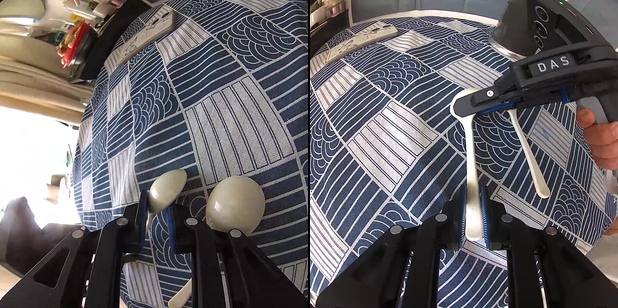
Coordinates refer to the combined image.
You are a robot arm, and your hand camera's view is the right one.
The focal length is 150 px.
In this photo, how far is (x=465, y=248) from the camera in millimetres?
110

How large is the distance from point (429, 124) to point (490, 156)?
0.232 feet

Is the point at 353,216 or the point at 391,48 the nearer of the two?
the point at 353,216

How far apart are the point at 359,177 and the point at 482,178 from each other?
118 millimetres

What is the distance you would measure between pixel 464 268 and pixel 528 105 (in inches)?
7.20

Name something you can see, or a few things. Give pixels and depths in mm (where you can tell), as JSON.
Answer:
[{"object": "butterfly case", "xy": [361, 40]}, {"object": "larger spoon", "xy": [471, 152], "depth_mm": 135}, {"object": "blue-and-white patterned tablecloth", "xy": [377, 142], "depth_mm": 126}]

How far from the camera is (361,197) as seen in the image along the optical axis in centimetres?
10.5

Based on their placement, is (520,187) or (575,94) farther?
(520,187)

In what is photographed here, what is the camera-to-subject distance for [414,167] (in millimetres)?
126

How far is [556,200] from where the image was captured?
0.481 feet

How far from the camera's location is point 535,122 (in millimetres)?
181

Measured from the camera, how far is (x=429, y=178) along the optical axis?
0.126 meters

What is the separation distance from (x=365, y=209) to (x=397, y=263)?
0.265 ft

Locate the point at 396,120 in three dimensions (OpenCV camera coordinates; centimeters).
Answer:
(-7.0, -3.5, 13.8)

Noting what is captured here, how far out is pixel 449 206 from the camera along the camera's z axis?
0.305 feet

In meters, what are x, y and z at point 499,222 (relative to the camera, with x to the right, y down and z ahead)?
(0.020, 0.040, 0.076)

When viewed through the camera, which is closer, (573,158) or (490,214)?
(490,214)

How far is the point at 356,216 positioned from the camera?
97 millimetres
